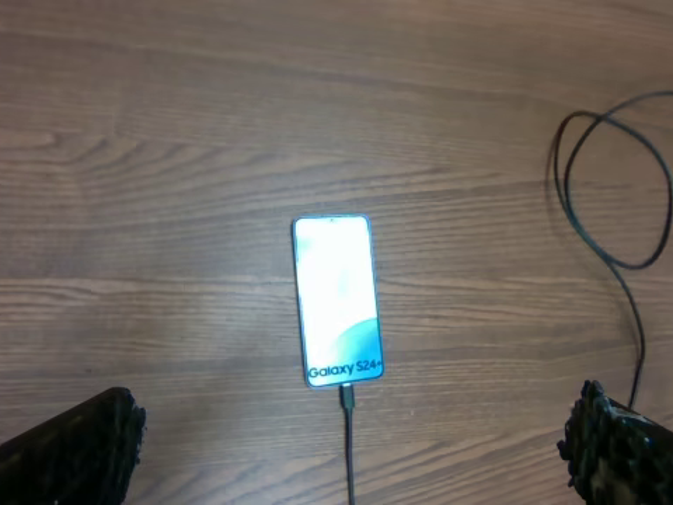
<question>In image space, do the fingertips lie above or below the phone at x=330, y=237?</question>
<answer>below</answer>
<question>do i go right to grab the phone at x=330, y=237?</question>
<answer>no</answer>
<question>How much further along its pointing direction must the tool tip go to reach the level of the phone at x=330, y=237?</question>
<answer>0.328 m</answer>
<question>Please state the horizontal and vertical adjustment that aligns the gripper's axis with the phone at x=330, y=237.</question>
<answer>left 0.030 m, down 0.106 m</answer>
